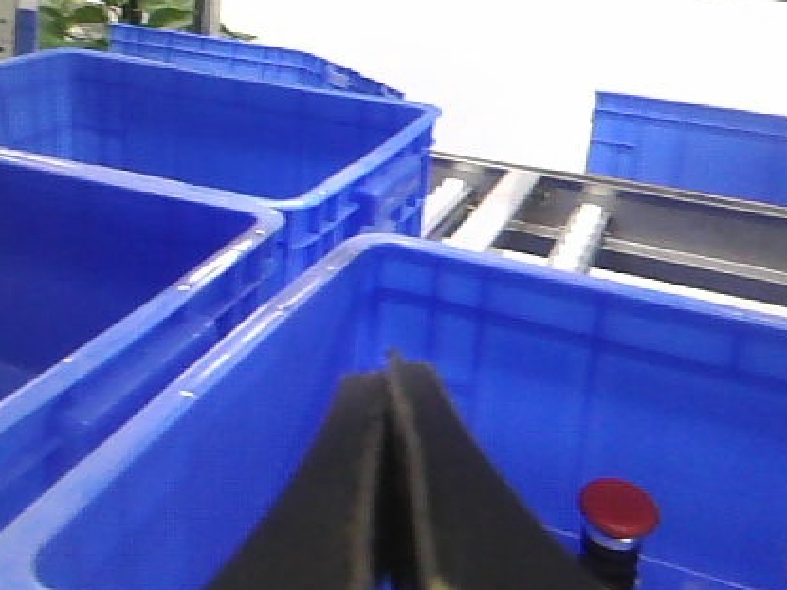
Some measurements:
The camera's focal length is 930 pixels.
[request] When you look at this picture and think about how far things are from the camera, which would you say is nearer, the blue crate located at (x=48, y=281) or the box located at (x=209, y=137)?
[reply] the blue crate
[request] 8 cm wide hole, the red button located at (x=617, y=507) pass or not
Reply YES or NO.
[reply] YES
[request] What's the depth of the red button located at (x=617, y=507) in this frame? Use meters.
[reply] approx. 0.435 m
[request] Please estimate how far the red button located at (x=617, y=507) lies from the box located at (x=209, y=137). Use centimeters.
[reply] approx. 56.4 cm
